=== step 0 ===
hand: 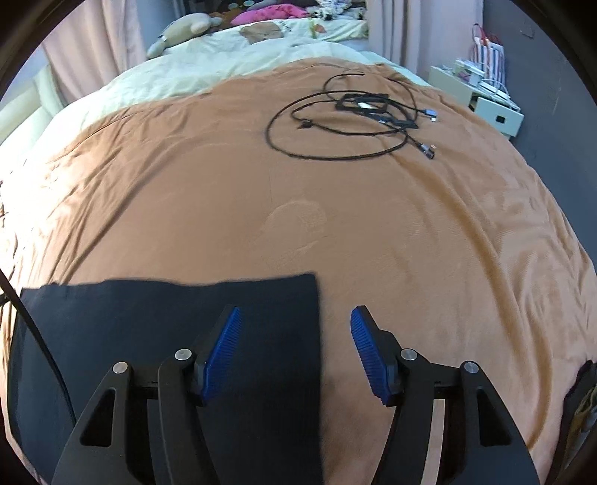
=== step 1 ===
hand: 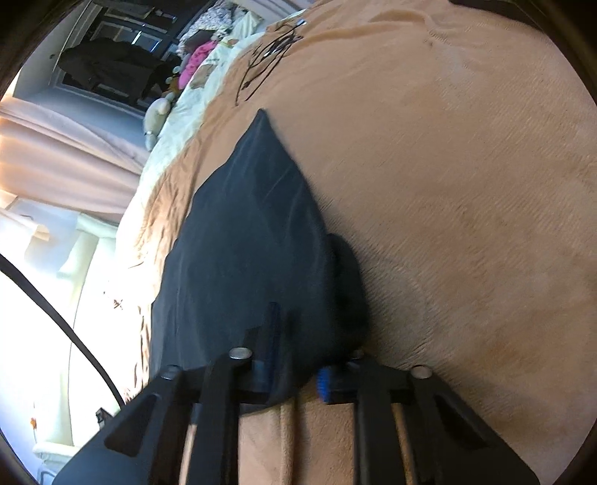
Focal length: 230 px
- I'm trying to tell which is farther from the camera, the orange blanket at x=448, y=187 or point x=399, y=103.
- Point x=399, y=103
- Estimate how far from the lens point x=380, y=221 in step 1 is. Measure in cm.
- 14.5 cm
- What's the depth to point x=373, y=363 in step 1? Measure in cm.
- 7.4 cm
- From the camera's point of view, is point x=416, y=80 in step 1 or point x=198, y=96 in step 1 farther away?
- Point x=198, y=96 in step 1
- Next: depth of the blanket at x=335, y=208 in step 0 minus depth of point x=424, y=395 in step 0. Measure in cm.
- 16.2 cm
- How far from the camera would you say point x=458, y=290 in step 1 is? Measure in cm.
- 9.6 cm
